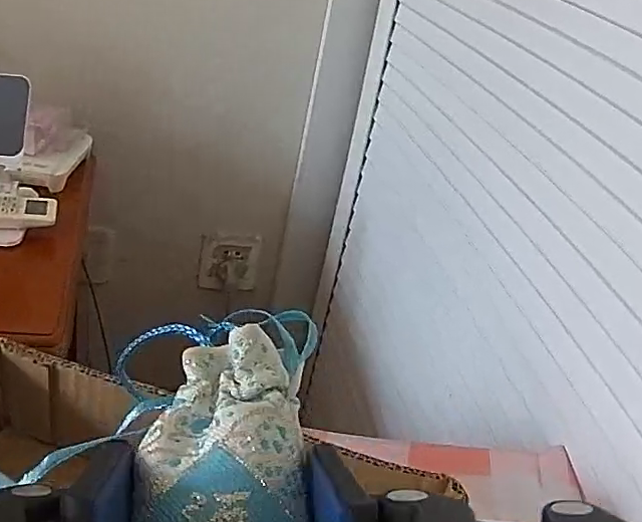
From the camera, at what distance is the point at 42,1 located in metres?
0.831

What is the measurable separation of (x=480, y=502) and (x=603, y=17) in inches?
12.84

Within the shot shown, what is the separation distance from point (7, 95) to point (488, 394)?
516mm

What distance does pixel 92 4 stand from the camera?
0.849 meters

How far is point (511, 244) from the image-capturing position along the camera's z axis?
1.928 ft

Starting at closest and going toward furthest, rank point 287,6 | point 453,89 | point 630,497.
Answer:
1. point 630,497
2. point 453,89
3. point 287,6

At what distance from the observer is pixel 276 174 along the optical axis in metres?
1.024

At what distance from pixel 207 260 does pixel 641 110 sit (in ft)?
2.442

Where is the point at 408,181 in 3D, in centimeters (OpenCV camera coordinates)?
(9.7, -8.7, 81.3)

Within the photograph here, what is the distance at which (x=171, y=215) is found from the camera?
102.5 cm

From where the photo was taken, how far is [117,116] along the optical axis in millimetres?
933

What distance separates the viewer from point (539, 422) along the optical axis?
1.715 feet

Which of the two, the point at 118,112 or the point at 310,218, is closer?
the point at 118,112

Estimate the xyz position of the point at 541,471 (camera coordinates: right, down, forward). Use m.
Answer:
(0.147, 0.135, 0.462)

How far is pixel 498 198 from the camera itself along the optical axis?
611 mm

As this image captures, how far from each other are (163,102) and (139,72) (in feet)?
0.167

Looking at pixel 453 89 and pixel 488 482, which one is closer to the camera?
pixel 488 482

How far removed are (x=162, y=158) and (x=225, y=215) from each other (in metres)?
0.125

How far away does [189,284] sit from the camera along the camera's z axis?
1.089m

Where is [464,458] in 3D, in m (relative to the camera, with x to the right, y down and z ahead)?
(0.097, 0.128, 0.475)

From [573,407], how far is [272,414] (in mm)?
394

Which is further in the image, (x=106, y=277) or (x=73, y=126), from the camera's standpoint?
(x=106, y=277)

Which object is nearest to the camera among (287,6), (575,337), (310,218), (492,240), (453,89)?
(575,337)
